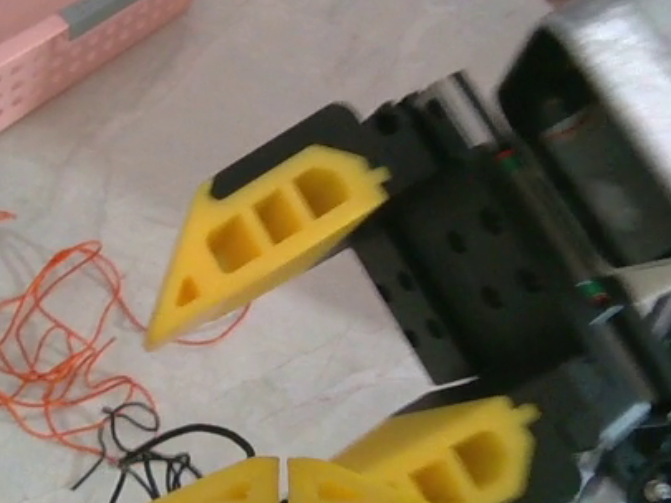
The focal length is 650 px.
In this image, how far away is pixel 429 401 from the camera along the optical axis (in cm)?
18.0

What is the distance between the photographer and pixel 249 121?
451mm

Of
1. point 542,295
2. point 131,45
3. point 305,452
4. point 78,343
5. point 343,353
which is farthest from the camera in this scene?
point 131,45

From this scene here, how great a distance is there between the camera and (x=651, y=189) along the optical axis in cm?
10.1

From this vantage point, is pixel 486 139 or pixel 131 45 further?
pixel 131 45

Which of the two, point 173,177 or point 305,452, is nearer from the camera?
point 305,452

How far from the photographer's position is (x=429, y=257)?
0.180 metres

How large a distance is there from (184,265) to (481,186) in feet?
0.229

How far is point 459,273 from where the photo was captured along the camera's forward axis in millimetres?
171

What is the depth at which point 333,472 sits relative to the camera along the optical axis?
8.4 cm

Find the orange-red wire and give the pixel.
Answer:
(7, 338)

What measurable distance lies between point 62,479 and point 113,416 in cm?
4.0

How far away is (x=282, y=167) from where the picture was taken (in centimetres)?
14.6

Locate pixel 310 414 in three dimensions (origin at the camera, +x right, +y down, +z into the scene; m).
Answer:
(-0.015, 0.096, 0.382)

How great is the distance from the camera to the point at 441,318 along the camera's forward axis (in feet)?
0.603

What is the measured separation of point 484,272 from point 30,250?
0.289 meters

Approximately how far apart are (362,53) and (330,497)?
474mm

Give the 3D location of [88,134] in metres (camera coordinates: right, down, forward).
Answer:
(-0.157, -0.074, 0.402)

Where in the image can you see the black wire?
[146,450]
